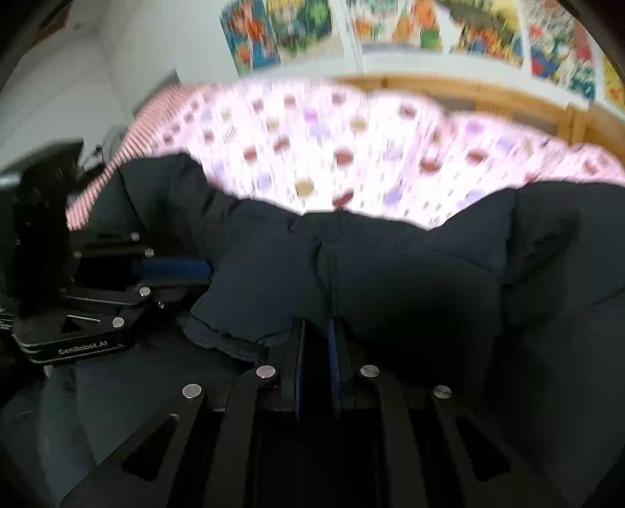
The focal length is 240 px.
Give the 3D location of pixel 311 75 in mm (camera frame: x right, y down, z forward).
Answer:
(-9, -659, 664)

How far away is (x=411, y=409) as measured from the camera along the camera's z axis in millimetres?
61

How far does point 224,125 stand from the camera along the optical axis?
0.27 metres

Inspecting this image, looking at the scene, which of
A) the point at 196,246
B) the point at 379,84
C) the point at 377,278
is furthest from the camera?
the point at 379,84

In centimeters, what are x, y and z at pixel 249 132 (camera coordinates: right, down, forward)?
(-7.7, -15.4, 24.9)

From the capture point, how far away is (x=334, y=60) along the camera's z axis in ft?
1.92

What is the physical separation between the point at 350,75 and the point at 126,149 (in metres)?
0.69

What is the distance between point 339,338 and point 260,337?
0.144 ft

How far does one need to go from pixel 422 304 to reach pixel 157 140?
0.39 metres

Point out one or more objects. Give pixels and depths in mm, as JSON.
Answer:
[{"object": "jacket", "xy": [410, 273], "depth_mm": 116}]

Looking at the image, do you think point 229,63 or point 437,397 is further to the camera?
point 229,63

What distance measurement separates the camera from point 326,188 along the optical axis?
0.19 m

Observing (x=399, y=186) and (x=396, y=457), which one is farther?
(x=399, y=186)

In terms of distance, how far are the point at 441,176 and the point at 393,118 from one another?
81 millimetres

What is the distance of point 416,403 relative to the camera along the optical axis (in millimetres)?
63

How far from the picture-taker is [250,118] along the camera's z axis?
25.7cm

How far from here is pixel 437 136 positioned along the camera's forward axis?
0.552ft

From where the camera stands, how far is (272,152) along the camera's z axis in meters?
0.23
